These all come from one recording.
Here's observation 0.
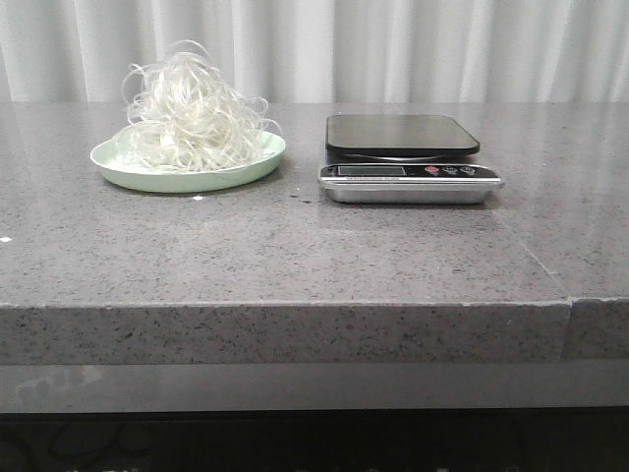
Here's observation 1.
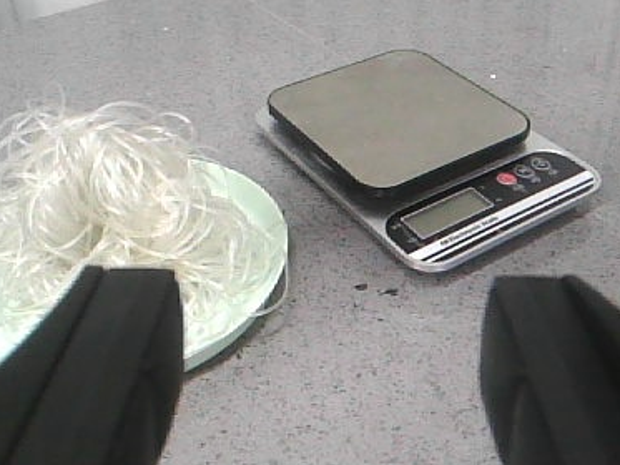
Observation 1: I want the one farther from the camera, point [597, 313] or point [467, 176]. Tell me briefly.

Farther: point [467, 176]

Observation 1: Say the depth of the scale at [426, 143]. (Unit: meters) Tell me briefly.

Estimated at 0.505 m.

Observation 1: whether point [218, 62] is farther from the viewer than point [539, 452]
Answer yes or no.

yes

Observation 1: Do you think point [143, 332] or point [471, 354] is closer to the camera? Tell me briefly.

Point [143, 332], it seems.

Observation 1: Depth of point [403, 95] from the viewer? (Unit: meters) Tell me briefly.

0.552 m or so.

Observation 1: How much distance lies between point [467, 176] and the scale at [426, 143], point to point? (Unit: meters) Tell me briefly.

Around 0.033 m, point to point.

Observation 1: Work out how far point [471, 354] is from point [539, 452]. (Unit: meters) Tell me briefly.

Approximately 0.338 m.

